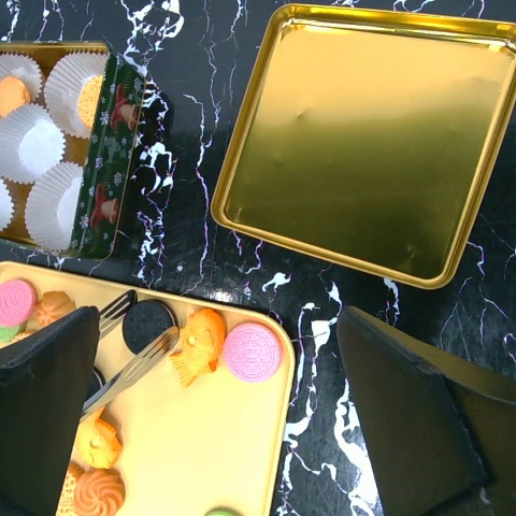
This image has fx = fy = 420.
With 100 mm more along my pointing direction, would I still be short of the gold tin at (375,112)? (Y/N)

Y.

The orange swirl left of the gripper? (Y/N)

Y.

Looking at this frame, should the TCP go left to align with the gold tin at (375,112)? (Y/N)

N.

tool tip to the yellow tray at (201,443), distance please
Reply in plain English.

The distance separating the yellow tray at (201,443) from the fingertips is 215 mm.

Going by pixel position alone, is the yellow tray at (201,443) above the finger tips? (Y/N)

N.

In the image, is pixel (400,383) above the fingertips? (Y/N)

N.

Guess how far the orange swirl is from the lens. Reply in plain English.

In camera coordinates, the orange swirl has a depth of 335 mm.

